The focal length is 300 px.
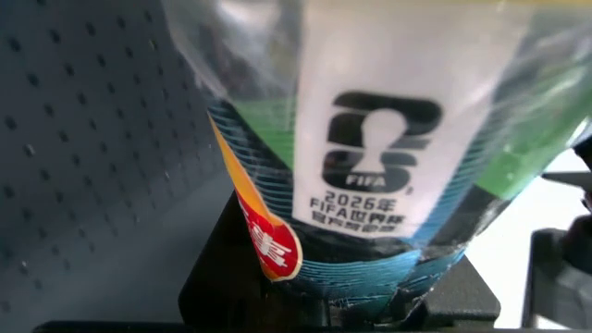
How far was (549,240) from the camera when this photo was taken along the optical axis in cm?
54.6

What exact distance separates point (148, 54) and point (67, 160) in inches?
4.56

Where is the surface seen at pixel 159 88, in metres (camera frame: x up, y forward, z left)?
(0.081, 0.298, 0.134)

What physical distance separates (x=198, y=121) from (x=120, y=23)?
0.444 ft

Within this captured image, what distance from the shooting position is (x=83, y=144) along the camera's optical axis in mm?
258

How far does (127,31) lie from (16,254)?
20.7cm

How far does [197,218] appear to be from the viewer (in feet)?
1.20

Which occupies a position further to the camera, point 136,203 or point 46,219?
point 136,203

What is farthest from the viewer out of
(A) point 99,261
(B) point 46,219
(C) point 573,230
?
(C) point 573,230

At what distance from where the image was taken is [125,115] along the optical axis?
0.28 meters

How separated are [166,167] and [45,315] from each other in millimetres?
172

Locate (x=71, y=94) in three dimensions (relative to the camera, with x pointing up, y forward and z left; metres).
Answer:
(0.059, 0.234, 0.175)

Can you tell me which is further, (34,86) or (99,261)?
(99,261)

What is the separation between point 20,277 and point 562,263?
0.73m

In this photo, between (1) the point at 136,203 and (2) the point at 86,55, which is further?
(1) the point at 136,203

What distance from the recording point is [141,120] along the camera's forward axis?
296 millimetres

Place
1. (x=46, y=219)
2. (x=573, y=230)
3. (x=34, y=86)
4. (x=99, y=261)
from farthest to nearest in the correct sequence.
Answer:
(x=573, y=230)
(x=99, y=261)
(x=46, y=219)
(x=34, y=86)

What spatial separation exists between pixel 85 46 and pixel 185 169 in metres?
0.18

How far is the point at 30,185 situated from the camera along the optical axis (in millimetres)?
236

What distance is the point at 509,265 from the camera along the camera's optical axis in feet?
1.77

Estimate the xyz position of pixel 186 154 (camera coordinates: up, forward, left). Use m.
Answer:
(0.020, 0.367, 0.132)

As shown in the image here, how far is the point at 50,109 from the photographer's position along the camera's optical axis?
22.7 cm

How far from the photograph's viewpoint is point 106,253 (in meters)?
0.32
